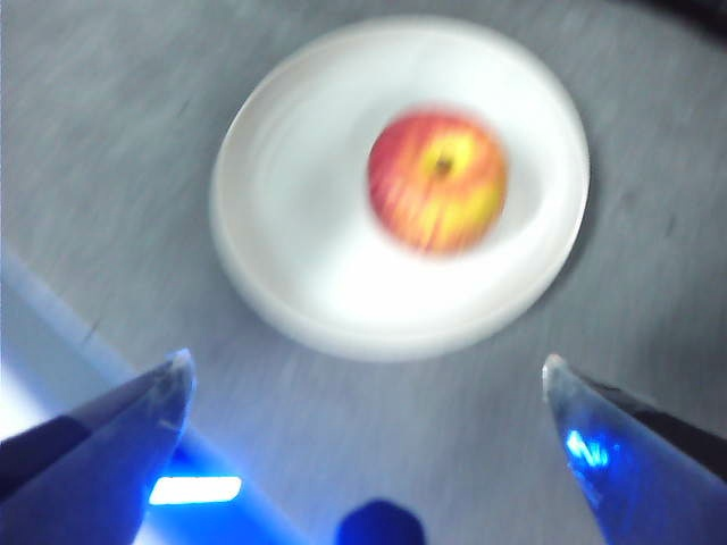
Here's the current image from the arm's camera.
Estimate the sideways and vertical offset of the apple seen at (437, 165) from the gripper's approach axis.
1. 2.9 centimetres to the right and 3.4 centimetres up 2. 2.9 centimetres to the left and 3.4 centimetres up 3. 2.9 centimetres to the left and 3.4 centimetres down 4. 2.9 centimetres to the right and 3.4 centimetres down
1.
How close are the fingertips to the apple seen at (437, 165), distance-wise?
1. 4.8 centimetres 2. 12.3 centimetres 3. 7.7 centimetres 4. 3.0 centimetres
2.
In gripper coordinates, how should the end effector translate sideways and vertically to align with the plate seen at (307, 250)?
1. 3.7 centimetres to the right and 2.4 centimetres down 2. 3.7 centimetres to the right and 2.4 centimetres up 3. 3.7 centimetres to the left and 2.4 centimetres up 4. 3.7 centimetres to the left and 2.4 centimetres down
4.
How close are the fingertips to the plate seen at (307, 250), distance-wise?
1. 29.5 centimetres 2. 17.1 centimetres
2.
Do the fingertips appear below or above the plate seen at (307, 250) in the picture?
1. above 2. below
2.
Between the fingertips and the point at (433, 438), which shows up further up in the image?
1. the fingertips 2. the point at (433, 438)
1.
